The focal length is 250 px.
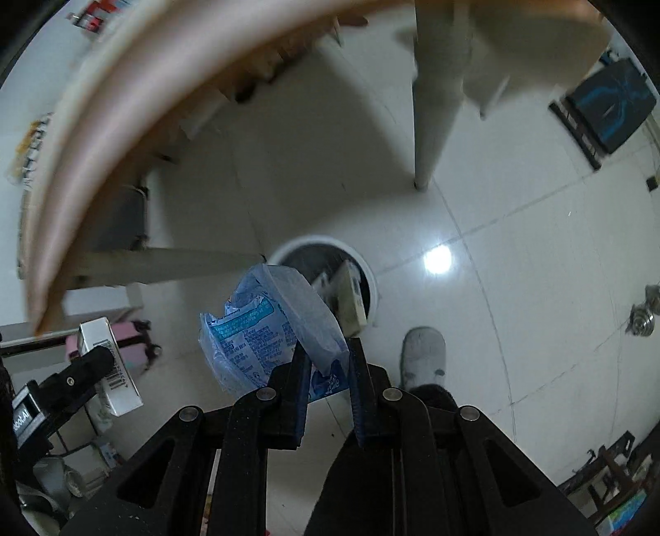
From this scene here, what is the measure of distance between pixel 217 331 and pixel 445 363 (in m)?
0.679

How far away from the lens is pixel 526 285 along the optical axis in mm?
567

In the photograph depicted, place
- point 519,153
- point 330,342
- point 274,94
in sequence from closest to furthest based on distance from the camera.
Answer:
point 330,342
point 519,153
point 274,94

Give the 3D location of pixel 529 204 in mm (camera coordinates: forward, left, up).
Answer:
(547, -587, 222)

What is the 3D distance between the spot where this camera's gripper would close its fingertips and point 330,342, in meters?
0.018

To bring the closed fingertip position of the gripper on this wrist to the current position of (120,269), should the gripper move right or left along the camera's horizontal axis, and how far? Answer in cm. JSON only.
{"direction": "left", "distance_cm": 35.0}

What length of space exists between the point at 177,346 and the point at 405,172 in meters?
1.100

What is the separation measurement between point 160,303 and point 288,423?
1.161 metres

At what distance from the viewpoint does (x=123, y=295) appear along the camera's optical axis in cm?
94.5

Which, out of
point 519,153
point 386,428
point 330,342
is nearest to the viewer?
point 386,428

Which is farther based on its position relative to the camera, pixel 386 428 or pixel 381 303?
pixel 381 303

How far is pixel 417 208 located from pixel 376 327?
0.351 m

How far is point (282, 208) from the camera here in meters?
0.761

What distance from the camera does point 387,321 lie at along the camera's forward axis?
0.691m

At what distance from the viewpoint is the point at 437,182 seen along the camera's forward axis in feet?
2.049

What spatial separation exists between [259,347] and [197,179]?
3.236 ft

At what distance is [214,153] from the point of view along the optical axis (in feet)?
2.745

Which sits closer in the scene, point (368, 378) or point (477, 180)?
point (368, 378)

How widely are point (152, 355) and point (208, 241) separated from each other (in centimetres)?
66.5

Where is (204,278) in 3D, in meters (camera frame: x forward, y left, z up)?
(0.869, 0.459, 0.009)

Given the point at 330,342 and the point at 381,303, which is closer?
the point at 330,342

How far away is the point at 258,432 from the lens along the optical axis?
0.201 feet

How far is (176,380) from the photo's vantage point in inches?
38.17

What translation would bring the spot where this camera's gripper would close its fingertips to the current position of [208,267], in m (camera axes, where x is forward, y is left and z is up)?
(0.432, 0.287, 0.068)

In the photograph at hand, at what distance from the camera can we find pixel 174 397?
0.993 metres

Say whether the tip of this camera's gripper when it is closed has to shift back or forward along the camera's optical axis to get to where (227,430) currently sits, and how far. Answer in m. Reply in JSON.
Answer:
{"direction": "back", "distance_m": 0.070}

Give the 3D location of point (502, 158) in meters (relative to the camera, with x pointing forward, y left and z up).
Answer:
(0.559, -0.516, 0.361)
